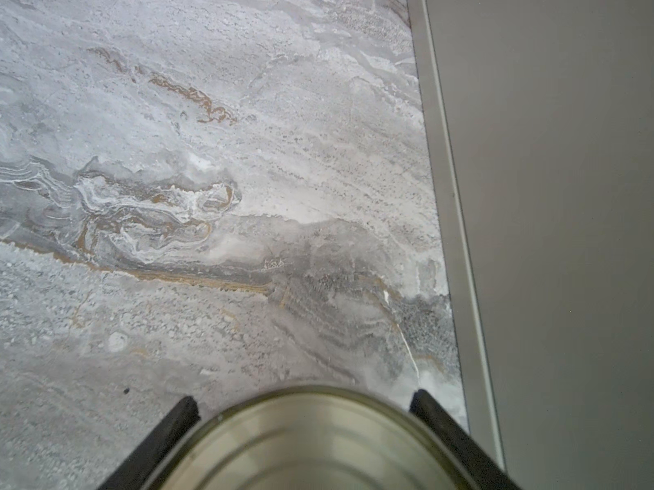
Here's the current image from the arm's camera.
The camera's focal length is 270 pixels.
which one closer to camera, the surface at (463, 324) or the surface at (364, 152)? The surface at (463, 324)
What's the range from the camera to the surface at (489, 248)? ~15.4 centimetres
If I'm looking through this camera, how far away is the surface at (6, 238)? ~14.9 centimetres
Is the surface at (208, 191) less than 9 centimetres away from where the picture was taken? No
